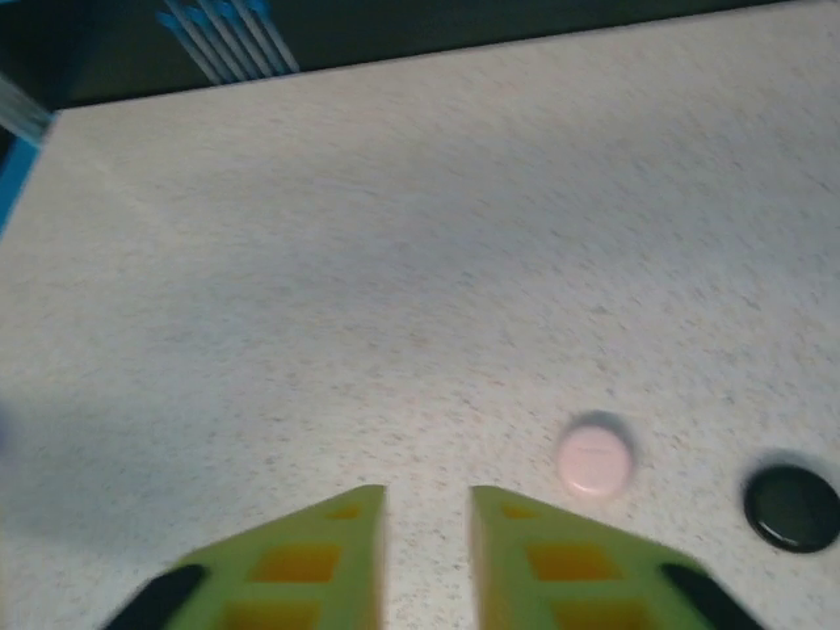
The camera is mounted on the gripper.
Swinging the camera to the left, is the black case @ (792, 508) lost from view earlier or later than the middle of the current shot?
earlier

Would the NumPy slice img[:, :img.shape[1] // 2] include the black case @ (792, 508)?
no

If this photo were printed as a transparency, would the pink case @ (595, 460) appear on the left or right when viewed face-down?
left

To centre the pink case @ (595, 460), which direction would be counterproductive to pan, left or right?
left

